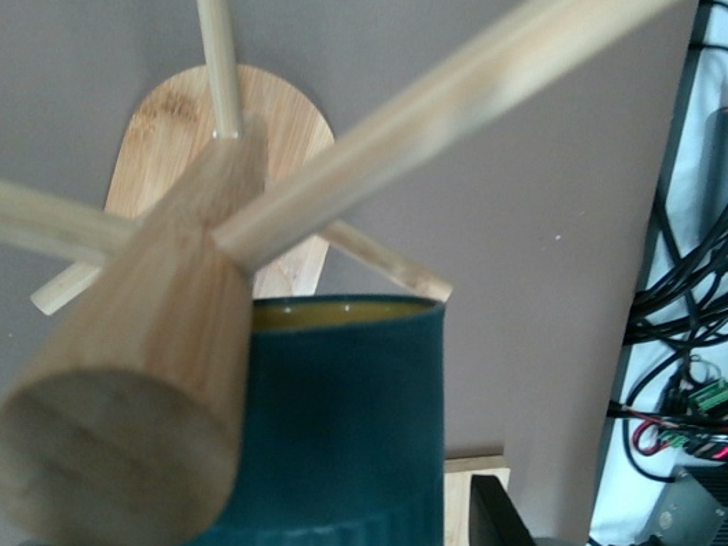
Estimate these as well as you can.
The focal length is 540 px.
Where in the image can you see the cup?
column 341, row 450
